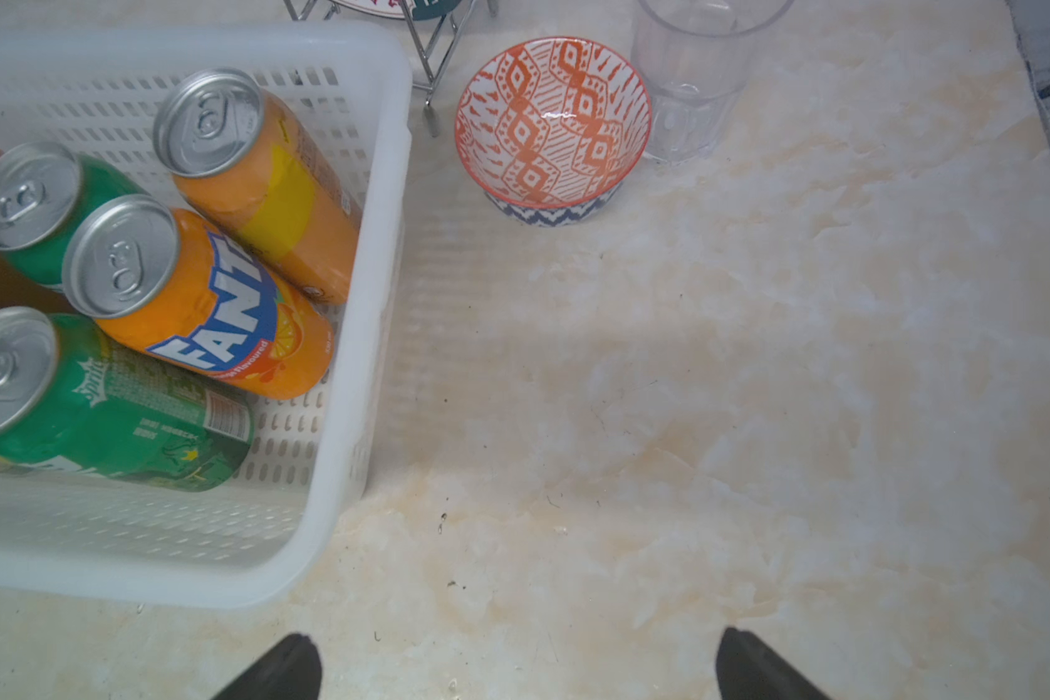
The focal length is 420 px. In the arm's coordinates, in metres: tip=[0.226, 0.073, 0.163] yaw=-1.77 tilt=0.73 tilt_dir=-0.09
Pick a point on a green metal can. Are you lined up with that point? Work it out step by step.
Green metal can: at (49, 395)
Going straight down, the gripper lands at: (550, 563)
Gap right in the image ≈ -0.190 m
Gap up in the image ≈ 0.065 m
Image right, in the arm's axes = (cos(yaw), sin(yaw)) = (cos(-1.77), sin(-1.77)) = (-0.198, -0.980)
Image up, in the arm's axes = (-sin(yaw), cos(yaw)) = (0.980, -0.198)
Move = gap right · image right + gap up · image up = -0.190 · (-0.198, -0.980) + 0.065 · (0.980, -0.198) = (0.101, 0.173) m
New position = tip + move = (0.226, 0.073) + (0.101, 0.173) = (0.327, 0.246) m
Length of the move = √(0.101² + 0.173²) = 0.200 m
Lined up (within 0.02 m)? 0.200 ≥ 0.02, so no
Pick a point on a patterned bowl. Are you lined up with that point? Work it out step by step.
Patterned bowl: at (555, 118)
Going straight down, the gripper lands at: (550, 563)
Gap right in the image ≈ 0.008 m
Gap up in the image ≈ 0.271 m
Image right, in the arm's axes = (cos(yaw), sin(yaw)) = (cos(-1.77), sin(-1.77)) = (-0.198, -0.980)
Image up, in the arm's axes = (-sin(yaw), cos(yaw)) = (0.980, -0.198)
Move = gap right · image right + gap up · image up = 0.008 · (-0.198, -0.980) + 0.271 · (0.980, -0.198) = (0.264, -0.061) m
New position = tip + move = (0.226, 0.073) + (0.264, -0.061) = (0.490, 0.012) m
Length of the move = √(0.264² + (-0.061)²) = 0.271 m
Lined up (within 0.02 m)? 0.271 ≥ 0.02, so no
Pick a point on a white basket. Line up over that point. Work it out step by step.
White basket: at (41, 531)
Going straight down, the gripper lands at: (550, 563)
Gap right in the image ≈ -0.218 m
Gap up in the image ≈ 0.016 m
Image right, in the arm's axes = (cos(yaw), sin(yaw)) = (cos(-1.77), sin(-1.77)) = (-0.198, -0.980)
Image up, in the arm's axes = (-sin(yaw), cos(yaw)) = (0.980, -0.198)
Move = gap right · image right + gap up · image up = -0.218 · (-0.198, -0.980) + 0.016 · (0.980, -0.198) = (0.059, 0.210) m
New position = tip + move = (0.226, 0.073) + (0.059, 0.210) = (0.285, 0.283) m
Length of the move = √(0.059² + 0.210²) = 0.218 m
Lined up to begin with (within 0.02 m)? 0.218 ≥ 0.02, so no
